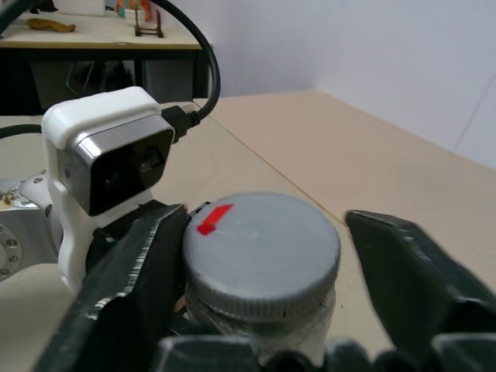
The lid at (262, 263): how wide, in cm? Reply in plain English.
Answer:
The lid at (262, 263) is roughly 4.2 centimeters across.
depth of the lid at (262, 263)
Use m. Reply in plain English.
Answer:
The range from the camera to the lid at (262, 263) is 0.081 meters.
